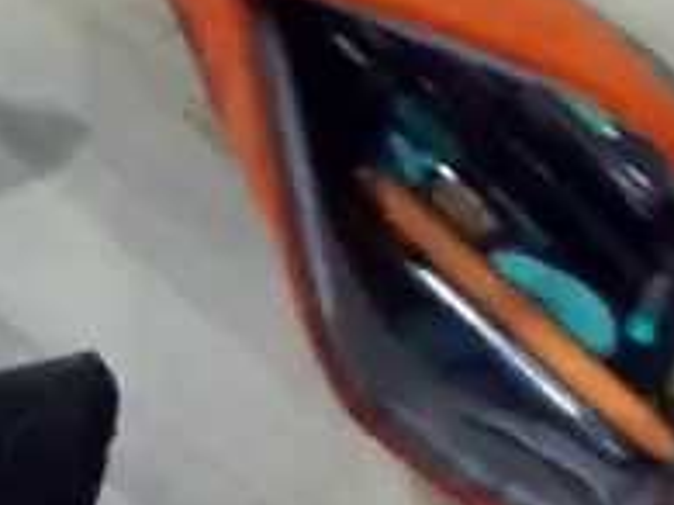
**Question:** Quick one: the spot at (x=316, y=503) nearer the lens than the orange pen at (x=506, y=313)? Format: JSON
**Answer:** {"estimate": false}

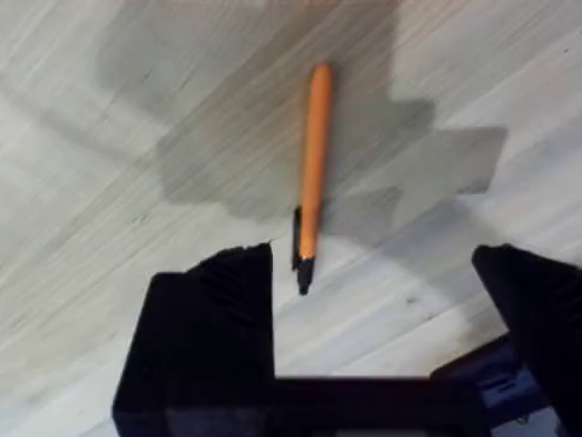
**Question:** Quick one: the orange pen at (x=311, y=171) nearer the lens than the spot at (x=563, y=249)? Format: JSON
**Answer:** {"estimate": true}

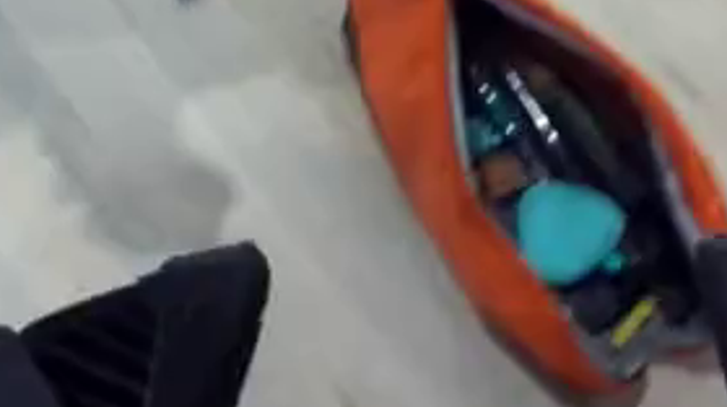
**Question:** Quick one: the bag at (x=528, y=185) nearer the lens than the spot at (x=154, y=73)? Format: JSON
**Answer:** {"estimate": true}

